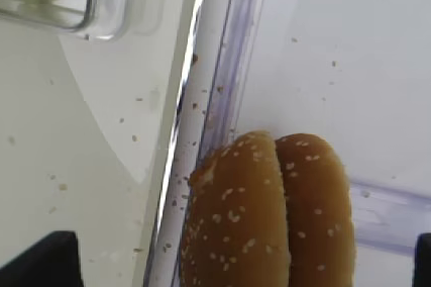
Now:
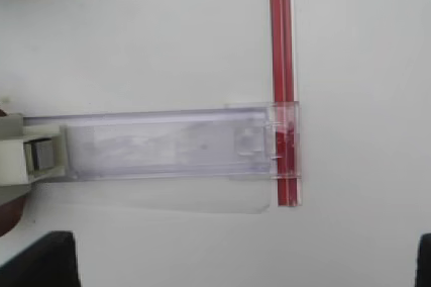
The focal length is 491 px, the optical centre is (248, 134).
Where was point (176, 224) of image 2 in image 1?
out of view
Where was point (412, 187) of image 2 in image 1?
out of view
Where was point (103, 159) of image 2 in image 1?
out of view
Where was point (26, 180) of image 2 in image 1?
out of view
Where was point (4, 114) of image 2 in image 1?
out of view
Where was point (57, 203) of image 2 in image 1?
out of view
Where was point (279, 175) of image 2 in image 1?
out of view
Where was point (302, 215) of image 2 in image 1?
out of view
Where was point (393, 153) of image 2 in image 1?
out of view
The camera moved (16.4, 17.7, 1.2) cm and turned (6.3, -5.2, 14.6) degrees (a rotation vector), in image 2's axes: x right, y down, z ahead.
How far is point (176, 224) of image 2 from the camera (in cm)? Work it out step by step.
In image 1: out of view, so can't triangulate
Estimated depth: about 25.8 cm
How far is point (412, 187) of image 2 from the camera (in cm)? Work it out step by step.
In image 1: out of view, so can't triangulate
Estimated depth: about 25.1 cm
